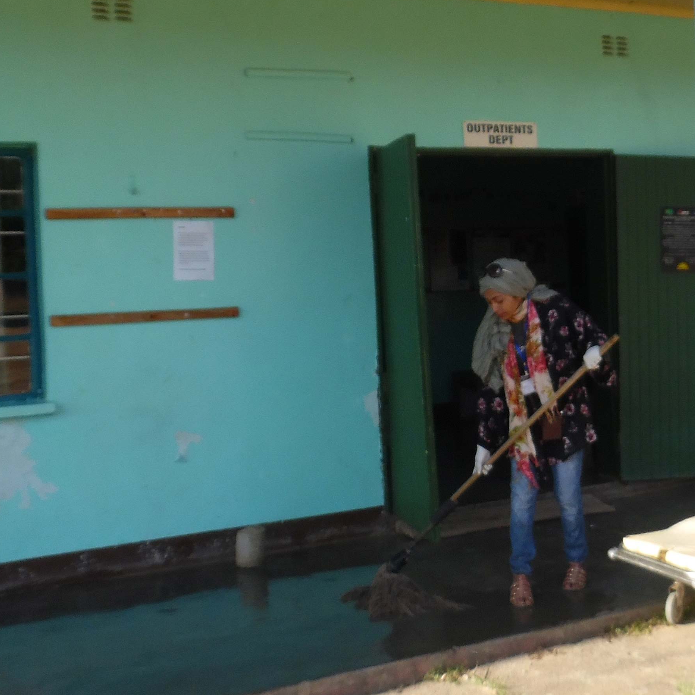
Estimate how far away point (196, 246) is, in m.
5.848
